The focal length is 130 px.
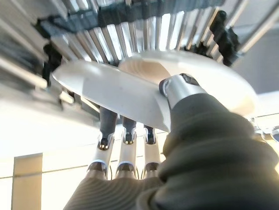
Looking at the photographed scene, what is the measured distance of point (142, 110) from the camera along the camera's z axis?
103 mm

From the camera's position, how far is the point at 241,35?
368 millimetres

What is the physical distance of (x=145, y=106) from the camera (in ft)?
0.337

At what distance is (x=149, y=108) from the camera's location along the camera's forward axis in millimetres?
103

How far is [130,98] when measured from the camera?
0.338 feet

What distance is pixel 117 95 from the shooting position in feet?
0.339

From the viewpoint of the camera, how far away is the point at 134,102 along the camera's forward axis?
10.3 centimetres

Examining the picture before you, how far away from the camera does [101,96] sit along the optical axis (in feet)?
0.341
